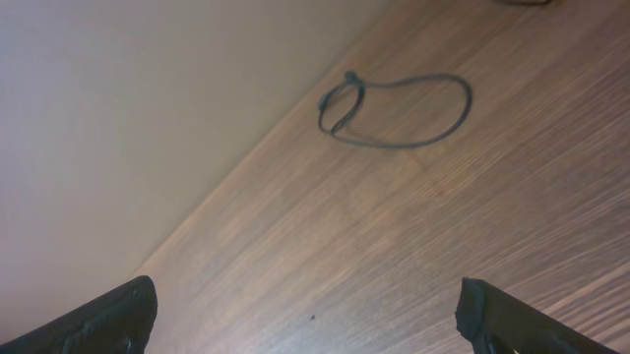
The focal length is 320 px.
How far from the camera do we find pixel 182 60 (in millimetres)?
545

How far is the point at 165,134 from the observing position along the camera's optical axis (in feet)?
2.01

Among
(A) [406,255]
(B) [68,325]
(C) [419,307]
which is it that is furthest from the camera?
(A) [406,255]

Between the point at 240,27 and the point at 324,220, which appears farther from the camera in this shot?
the point at 240,27

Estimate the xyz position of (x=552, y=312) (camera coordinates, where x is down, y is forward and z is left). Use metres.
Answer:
(0.096, 0.222, -0.169)

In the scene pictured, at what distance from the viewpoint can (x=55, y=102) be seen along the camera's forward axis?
20.81 inches

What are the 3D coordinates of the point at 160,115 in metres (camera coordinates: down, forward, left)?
(-0.112, 0.589, 0.280)

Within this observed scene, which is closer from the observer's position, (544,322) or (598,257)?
(544,322)

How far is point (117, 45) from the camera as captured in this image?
1.656 feet

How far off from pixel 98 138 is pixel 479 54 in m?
0.63

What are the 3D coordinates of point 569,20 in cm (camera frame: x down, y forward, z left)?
(-15.8, 32.1, -26.1)

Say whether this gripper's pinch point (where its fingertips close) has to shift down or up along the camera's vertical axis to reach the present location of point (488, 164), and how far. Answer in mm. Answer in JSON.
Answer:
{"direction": "up", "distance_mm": 46}

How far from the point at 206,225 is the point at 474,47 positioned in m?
0.55

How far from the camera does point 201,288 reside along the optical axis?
545mm

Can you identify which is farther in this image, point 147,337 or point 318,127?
point 318,127

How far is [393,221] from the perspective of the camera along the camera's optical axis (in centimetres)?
34.7

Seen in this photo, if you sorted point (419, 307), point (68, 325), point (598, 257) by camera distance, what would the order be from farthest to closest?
point (419, 307) → point (598, 257) → point (68, 325)

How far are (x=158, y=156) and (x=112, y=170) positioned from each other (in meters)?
0.09

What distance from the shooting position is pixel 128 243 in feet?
2.44

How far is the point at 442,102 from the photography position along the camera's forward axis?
383mm

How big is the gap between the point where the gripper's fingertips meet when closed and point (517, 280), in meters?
0.22

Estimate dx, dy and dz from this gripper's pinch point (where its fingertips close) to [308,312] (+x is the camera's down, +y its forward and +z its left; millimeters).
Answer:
(122, 271, 4)

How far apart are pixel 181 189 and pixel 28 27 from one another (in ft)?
1.19

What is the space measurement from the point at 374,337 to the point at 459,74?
1.028ft

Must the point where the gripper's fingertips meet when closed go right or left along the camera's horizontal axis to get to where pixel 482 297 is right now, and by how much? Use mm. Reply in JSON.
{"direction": "right", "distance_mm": 45}

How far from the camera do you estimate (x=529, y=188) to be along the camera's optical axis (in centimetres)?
27.1

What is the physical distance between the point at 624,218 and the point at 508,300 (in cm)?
22.3
